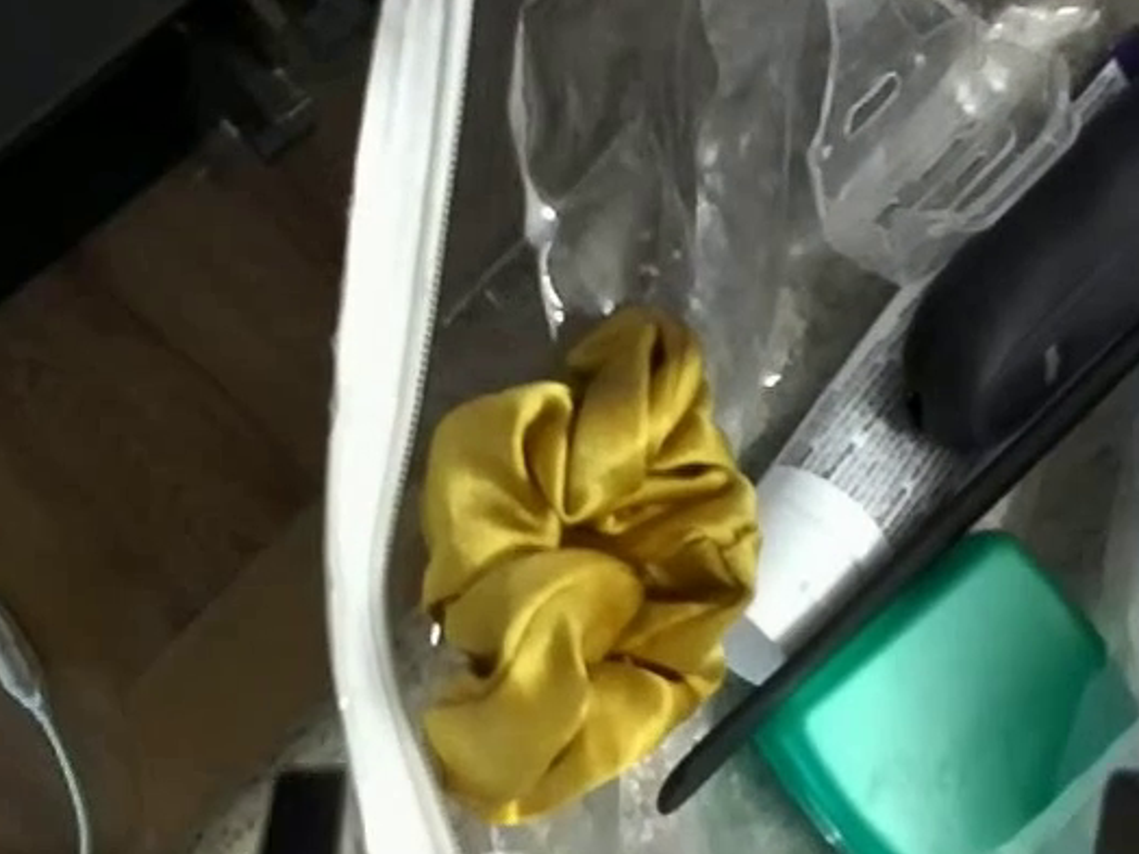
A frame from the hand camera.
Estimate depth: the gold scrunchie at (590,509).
approximately 28.6 centimetres
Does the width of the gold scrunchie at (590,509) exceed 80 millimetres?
no
